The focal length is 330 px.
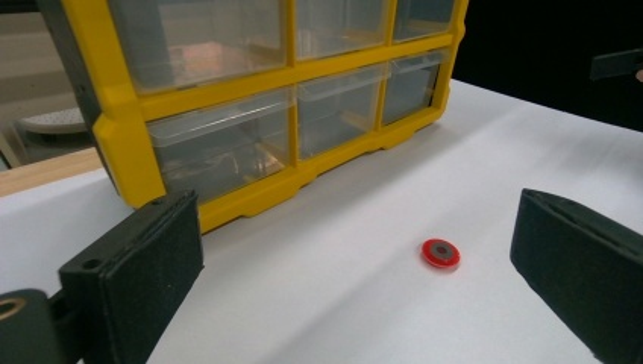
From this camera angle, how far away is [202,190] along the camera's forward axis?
10.35 inches

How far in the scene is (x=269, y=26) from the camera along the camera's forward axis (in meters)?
0.236

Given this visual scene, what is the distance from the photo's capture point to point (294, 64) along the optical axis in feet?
0.853

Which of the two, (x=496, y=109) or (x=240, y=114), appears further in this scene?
(x=496, y=109)

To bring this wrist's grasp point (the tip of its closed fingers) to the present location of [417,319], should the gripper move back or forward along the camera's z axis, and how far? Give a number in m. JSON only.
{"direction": "forward", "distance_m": 0.103}

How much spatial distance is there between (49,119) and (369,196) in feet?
5.774

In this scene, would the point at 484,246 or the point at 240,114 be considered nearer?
the point at 240,114

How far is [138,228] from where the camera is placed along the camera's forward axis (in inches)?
2.73

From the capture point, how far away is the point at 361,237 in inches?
10.96

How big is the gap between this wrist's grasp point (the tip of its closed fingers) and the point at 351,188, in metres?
0.222

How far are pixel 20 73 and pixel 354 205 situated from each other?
1.302 m

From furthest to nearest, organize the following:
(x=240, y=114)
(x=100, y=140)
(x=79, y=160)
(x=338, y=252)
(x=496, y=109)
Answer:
(x=496, y=109), (x=79, y=160), (x=338, y=252), (x=240, y=114), (x=100, y=140)

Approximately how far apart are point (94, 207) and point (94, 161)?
0.392 ft

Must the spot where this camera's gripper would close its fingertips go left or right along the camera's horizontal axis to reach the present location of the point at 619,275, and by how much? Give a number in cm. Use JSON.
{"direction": "right", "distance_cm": 4.7}

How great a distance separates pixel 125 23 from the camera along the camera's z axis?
6.87 inches

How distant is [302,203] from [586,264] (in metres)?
0.254

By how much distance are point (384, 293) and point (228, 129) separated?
6.60 inches

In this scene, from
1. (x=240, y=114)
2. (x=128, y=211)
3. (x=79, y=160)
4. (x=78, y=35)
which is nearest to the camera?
(x=78, y=35)

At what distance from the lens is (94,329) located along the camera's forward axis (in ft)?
0.188

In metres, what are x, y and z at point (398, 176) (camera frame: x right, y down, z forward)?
(0.082, -0.006, 0.354)

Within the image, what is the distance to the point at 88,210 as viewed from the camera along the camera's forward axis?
11.64 inches

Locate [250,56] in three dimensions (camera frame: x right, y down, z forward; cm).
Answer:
(-5.1, -9.0, 23.7)

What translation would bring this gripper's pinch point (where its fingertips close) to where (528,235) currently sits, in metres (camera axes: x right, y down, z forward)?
(0.044, 0.007, -0.028)

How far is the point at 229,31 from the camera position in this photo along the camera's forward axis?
0.218 m

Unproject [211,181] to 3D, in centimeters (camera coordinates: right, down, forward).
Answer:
(-8.9, -0.1, 26.5)

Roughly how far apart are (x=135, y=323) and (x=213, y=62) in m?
0.193

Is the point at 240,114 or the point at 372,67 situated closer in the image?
the point at 240,114
